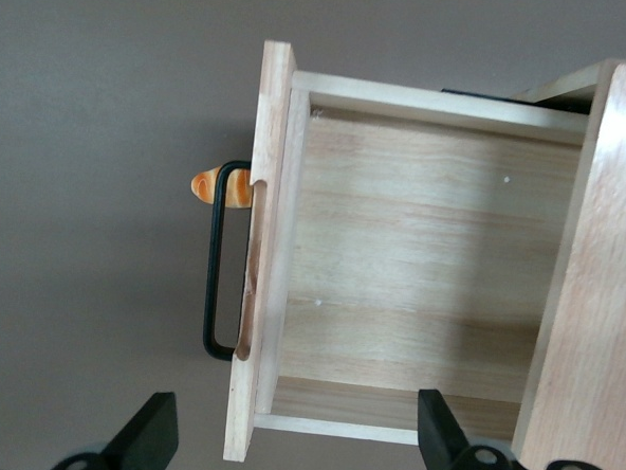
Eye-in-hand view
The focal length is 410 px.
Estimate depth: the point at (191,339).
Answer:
roughly 24.6 in
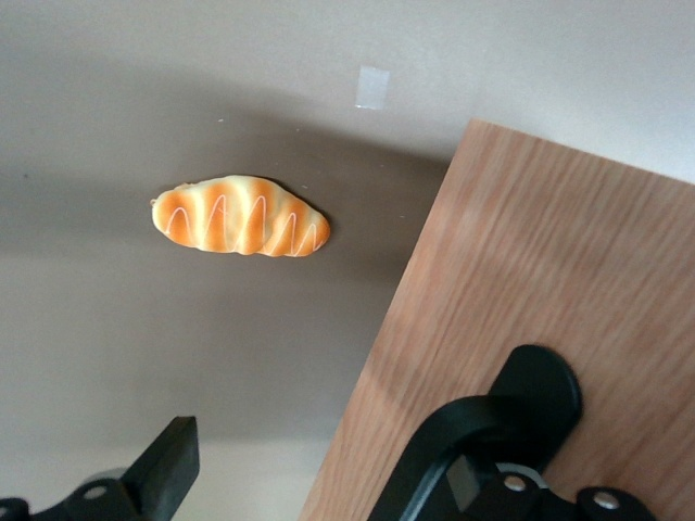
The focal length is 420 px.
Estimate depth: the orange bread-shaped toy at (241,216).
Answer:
roughly 12.2 in
